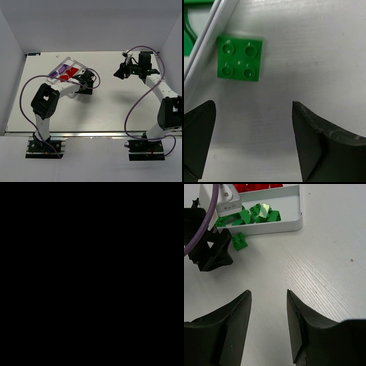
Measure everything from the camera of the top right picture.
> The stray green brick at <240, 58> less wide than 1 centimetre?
No.
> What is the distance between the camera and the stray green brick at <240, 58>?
About 133 millimetres from the camera.
